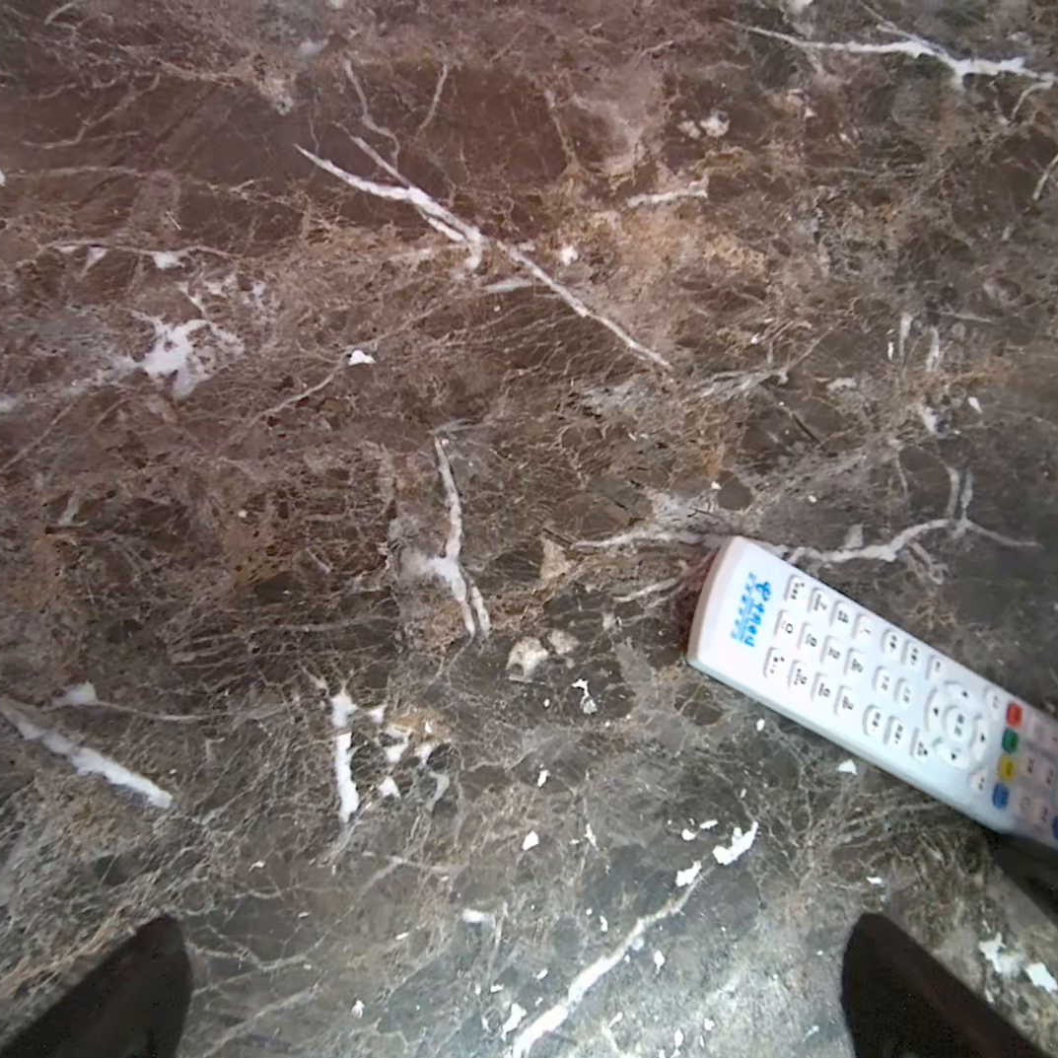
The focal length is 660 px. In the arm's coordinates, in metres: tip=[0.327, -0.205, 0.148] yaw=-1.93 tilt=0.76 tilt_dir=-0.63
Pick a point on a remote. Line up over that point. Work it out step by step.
Remote: pixel (788, 638)
Spot straight below the gripper: (401, 843)
Gap right in the image ~ 0.136 m
Gap up in the image ~ 0.064 m
Image right, in the arm's axes = (cos(yaw), sin(yaw)) = (cos(-1.93), sin(-1.93)) = (-0.352, -0.936)
Image up, in the arm's axes = (-sin(yaw), cos(yaw)) = (0.936, -0.352)
Move = gap right * image right + gap up * image up = 0.136 * (-0.352, -0.936) + 0.064 * (0.936, -0.352) = (0.012, -0.150) m
New position = tip + move = (0.327, -0.205) + (0.012, -0.150) = (0.339, -0.355) m
Distance to move = sqrt(0.012**2 + (-0.150)**2) = 0.150 m
Lined up before moving (within 0.02 m)? 0.150 >= 0.02, so no
